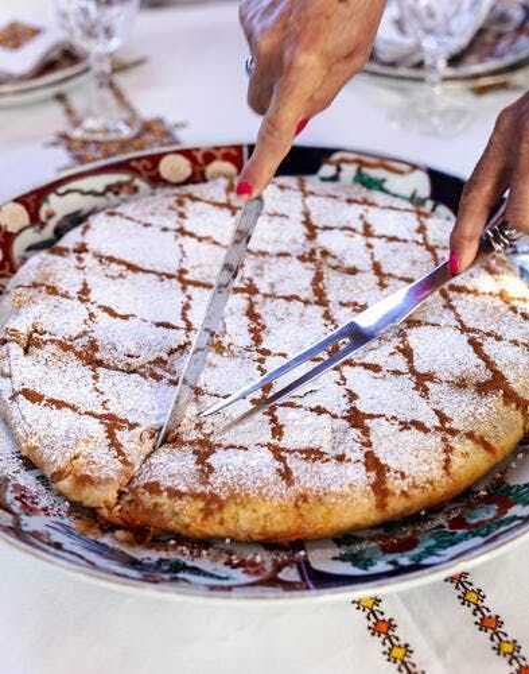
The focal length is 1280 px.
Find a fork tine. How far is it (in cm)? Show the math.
Location: (280, 370)
Endpoints: (199, 415), (349, 328)
Apparent size = √((349 - 199)² + (415 - 328)²) = 173 px
True size ≈ 7.9 cm
Depth = focal length × true size / apparent size = 1280 × 7.9 / 173 = 58.5 cm
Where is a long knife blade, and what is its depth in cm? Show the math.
Location: (213, 316)
Endpoints: (159, 445), (259, 197)
Apparent size = √((259 - 159)² + (445 - 197)²) = 267 px
True size ≈ 12.0 cm
Depth = focal length × true size / apparent size = 1280 × 12.0 / 267 = 57.5 cm
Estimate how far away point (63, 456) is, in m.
0.55
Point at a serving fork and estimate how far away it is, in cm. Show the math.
Location: (365, 326)
Endpoints: (201, 415), (510, 229)
Apparent size = √((510 - 201)² + (415 - 229)²) = 361 px
True size ≈ 16.7 cm
Depth = focal length × true size / apparent size = 1280 × 16.7 / 361 = 59.2 cm
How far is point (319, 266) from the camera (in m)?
0.67
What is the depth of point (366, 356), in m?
0.60
